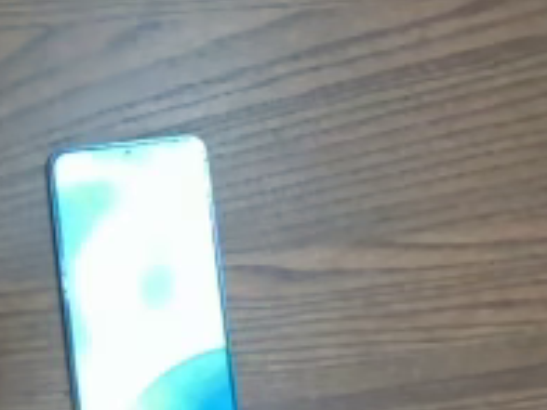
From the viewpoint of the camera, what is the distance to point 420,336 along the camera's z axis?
18.73 inches

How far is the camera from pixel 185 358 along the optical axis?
16.93 inches

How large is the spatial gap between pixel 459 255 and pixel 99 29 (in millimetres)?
216

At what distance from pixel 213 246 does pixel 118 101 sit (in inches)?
3.29

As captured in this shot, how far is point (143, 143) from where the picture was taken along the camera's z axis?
1.409 feet

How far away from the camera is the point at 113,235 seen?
0.422 meters

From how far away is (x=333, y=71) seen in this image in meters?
0.469

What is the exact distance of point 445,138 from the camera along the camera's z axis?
486 millimetres

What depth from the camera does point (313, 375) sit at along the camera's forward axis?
18.02 inches

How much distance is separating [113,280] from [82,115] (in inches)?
3.16

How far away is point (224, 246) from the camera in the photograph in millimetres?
447

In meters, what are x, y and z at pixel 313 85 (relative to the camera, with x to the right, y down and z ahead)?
(0.019, -0.061, 0.465)

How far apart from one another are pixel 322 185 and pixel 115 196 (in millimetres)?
106

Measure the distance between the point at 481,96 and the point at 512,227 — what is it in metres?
0.070

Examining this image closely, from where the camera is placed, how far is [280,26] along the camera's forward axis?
18.18 inches

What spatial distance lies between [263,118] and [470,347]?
15.7cm

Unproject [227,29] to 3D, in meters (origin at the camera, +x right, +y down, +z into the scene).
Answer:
(-0.024, -0.089, 0.453)

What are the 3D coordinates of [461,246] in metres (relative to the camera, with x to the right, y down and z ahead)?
(0.094, 0.020, 0.485)
